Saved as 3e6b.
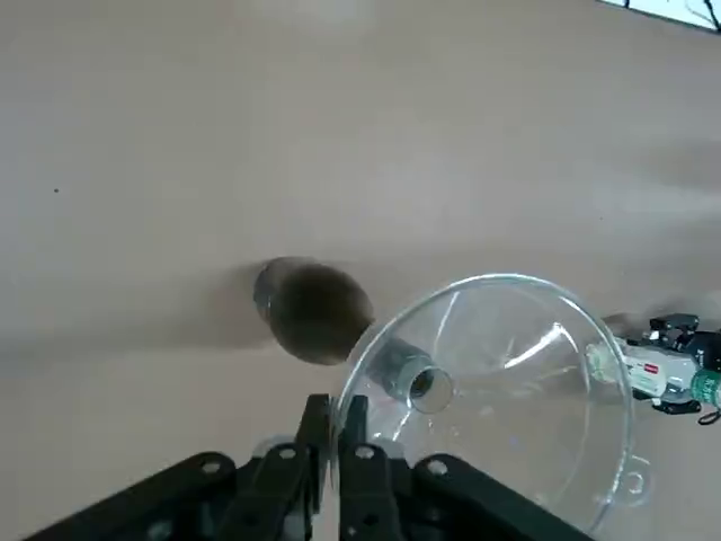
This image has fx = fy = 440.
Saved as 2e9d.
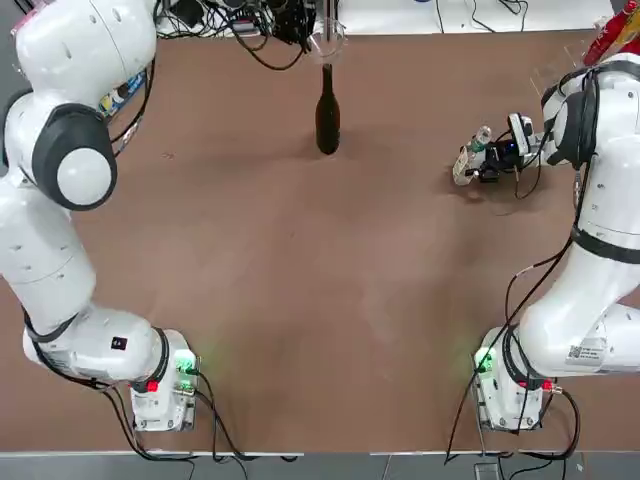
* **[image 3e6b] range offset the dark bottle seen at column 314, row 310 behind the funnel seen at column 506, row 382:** 6 inches
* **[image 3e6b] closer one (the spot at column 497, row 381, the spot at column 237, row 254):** The spot at column 497, row 381
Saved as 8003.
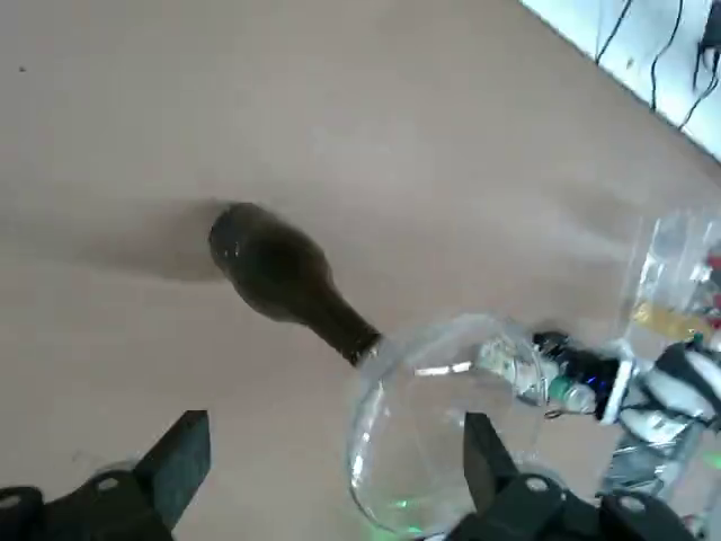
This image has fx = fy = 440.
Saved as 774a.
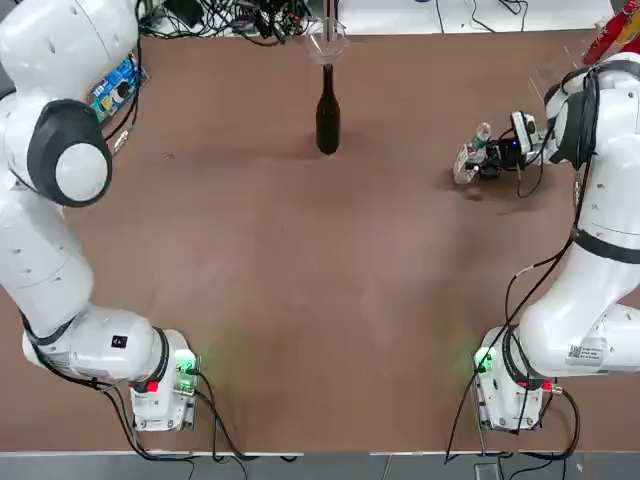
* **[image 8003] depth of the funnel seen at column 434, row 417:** 8 inches
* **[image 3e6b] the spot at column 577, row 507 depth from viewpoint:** 7 inches
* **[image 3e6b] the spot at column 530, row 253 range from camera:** 24 inches
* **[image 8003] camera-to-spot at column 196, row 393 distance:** 21 inches
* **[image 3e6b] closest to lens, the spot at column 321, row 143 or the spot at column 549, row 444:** The spot at column 549, row 444
